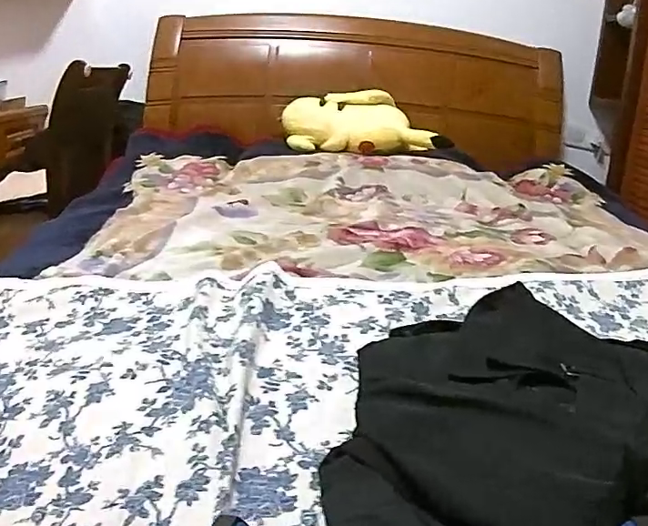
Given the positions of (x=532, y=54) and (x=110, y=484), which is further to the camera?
(x=532, y=54)

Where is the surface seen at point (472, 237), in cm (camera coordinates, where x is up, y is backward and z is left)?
(5.5, -109.0, -28.9)

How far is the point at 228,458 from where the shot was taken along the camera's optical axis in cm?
38.2

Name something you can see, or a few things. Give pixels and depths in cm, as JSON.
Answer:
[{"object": "large black coat", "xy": [503, 463], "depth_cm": 37.4}, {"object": "blue-flowered sheet", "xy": [130, 390], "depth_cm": 48.5}, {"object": "yellow plush toy", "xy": [349, 122], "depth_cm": 163.0}]

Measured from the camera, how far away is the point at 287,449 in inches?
16.49

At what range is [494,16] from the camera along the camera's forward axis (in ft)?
5.851

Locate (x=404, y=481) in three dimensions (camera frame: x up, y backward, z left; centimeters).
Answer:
(-14.9, -36.2, -5.3)

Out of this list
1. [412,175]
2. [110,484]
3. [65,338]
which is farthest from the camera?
[412,175]

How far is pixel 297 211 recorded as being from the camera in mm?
1191

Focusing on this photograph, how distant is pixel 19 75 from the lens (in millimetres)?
1755

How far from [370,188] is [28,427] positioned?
1.088 metres

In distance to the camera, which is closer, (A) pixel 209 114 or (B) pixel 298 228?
(B) pixel 298 228

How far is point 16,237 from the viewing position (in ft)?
3.850

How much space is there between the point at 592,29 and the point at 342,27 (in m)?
0.894

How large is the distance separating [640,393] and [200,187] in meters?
1.091

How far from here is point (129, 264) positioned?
84.9 centimetres

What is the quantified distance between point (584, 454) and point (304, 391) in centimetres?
25.3

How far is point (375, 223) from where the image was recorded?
112.5 centimetres
